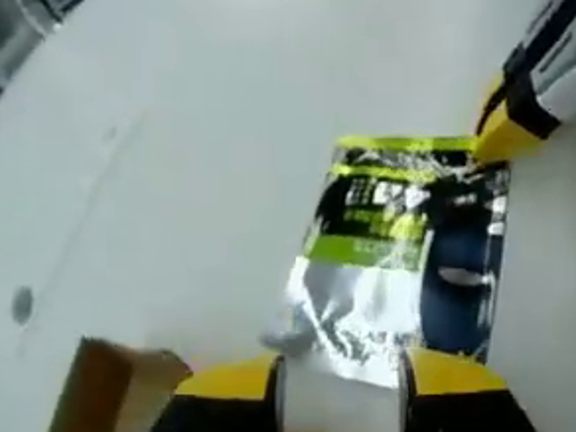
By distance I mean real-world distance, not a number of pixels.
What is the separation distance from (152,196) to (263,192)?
0.110 meters

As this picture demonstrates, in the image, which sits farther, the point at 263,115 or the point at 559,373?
the point at 263,115

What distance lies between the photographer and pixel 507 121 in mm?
192

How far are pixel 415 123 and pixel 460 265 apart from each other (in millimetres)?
115

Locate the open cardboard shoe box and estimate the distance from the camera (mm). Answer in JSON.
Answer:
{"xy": [109, 415], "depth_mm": 233}

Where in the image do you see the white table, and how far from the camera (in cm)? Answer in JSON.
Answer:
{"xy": [190, 75], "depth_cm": 43.2}

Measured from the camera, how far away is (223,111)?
0.371 metres

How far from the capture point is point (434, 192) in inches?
9.64

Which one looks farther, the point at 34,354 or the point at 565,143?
the point at 34,354

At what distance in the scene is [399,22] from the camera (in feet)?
1.133

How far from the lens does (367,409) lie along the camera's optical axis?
19.9cm

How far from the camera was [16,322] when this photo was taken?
345 millimetres

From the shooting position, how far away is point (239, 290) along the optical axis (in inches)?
10.52

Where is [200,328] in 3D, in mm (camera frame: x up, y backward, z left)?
(-74, -264, 59)

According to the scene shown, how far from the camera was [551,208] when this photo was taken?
0.685 feet

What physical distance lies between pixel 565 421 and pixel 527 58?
196 millimetres

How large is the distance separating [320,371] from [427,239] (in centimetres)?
9.7

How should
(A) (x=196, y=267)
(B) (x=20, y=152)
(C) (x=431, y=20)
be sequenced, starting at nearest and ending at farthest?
(A) (x=196, y=267)
(C) (x=431, y=20)
(B) (x=20, y=152)

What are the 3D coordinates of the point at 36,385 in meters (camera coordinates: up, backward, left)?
(-0.152, -0.296, 0.223)
